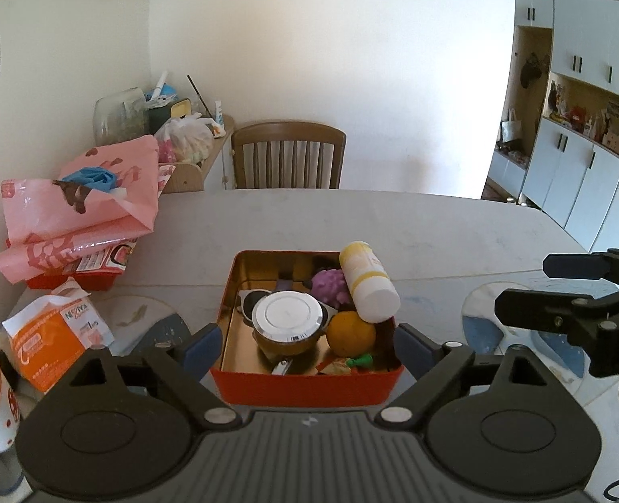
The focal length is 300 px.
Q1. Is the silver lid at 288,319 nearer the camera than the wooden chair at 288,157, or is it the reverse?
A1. The silver lid, by the look of it.

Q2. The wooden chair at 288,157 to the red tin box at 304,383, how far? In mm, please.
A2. It's about 1082 millimetres.

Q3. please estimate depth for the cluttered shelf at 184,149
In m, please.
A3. Somewhere near 0.67 metres.

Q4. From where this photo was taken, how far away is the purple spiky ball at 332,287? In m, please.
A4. Depth: 0.36 metres.

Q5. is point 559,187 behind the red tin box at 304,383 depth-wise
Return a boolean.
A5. true

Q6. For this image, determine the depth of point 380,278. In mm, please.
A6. It's about 295 millimetres away.

